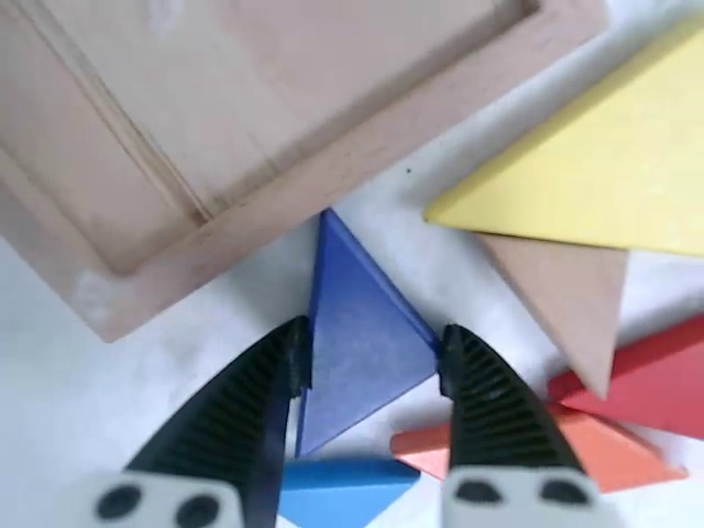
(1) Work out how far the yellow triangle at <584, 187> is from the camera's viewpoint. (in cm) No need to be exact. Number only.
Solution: 11
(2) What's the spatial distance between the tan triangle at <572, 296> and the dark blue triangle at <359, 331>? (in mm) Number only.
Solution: 49
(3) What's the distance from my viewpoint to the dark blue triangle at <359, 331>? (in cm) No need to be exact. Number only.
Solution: 12
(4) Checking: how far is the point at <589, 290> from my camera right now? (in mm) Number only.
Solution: 112
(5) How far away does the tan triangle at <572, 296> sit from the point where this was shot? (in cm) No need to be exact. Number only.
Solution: 11
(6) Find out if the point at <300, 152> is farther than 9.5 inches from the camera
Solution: no
